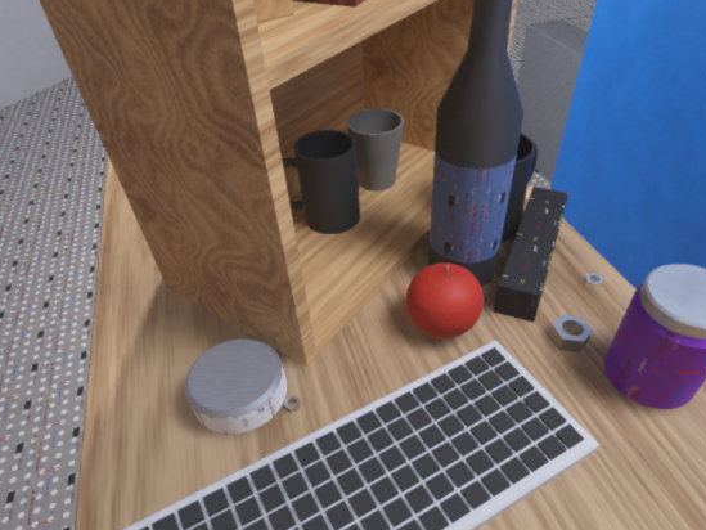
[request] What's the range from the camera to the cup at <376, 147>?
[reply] That's 24.8 inches.
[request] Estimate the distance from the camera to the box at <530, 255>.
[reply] Its depth is about 20.8 inches.
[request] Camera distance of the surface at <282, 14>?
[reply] Looks like 14.9 inches.
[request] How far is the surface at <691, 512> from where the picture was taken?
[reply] Roughly 14.1 inches.
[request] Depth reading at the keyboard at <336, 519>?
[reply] 14.1 inches, roughly.
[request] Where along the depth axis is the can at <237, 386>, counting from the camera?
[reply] It's 17.0 inches away.
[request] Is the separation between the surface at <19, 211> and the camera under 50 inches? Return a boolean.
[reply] false
